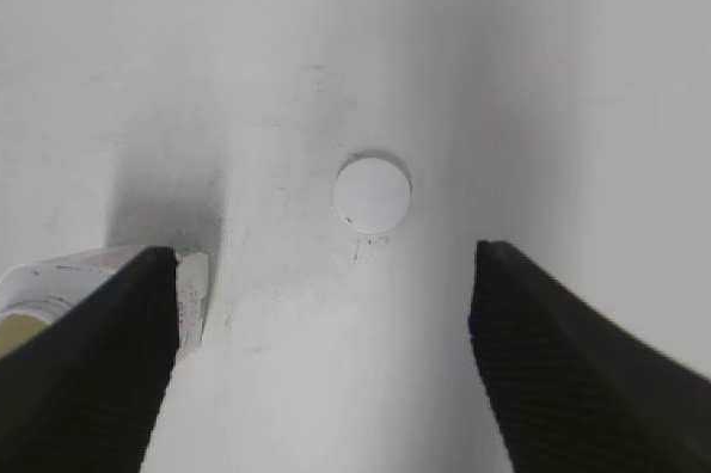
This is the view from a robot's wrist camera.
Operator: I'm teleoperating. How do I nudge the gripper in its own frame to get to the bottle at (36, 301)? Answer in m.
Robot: You'd move 0.098 m left, 0.053 m down and 0.069 m forward.
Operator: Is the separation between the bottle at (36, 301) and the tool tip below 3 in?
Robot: No
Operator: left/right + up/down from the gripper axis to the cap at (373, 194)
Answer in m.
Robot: Aligning the claw with the cap at (373, 194) in the gripper's frame takes 0.027 m right and 0.063 m down.
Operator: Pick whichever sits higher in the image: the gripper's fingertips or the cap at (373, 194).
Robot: The cap at (373, 194) is higher in the image.
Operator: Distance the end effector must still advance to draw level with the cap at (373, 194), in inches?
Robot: Still 6.5 in.
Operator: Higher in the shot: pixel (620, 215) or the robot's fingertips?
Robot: In the shot, pixel (620, 215) appears higher than the robot's fingertips.
